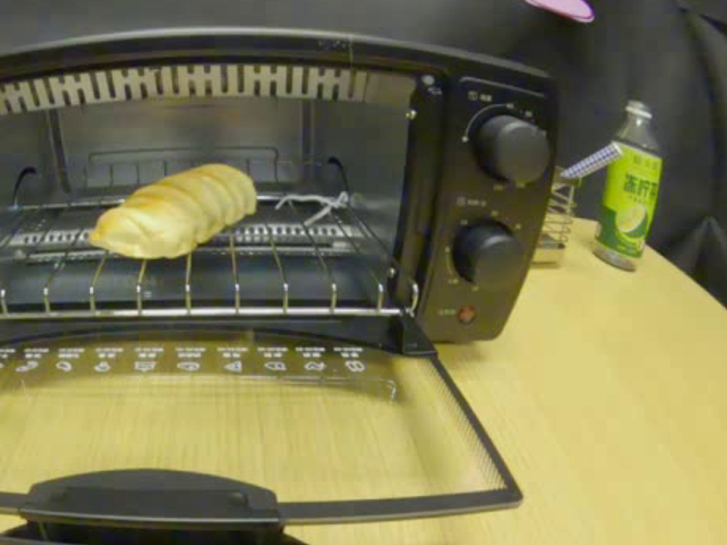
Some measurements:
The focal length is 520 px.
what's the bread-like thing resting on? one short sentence it's resting on the wire rack inside the toaster oven.
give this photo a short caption bread in an open toaster oven
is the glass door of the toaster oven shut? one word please no
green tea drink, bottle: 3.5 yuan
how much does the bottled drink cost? 3.5 yuan
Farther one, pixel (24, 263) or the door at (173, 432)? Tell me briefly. pixel (24, 263)
